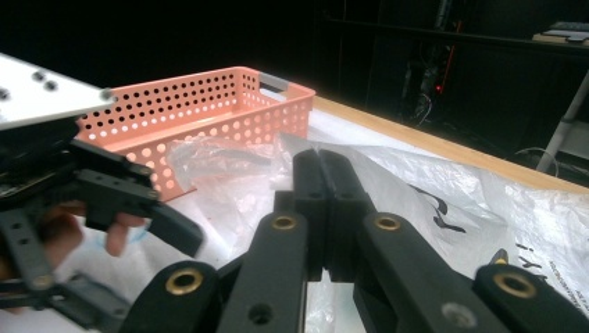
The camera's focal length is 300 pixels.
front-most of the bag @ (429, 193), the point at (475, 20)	bag @ (429, 193)
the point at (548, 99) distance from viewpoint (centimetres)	134.3
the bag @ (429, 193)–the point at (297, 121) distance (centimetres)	19.5
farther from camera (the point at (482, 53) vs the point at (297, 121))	point at (482, 53)
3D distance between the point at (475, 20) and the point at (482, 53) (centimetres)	21.1
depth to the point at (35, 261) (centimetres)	13.8
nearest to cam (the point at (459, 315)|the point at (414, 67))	point at (459, 315)
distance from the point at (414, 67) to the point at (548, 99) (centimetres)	66.9
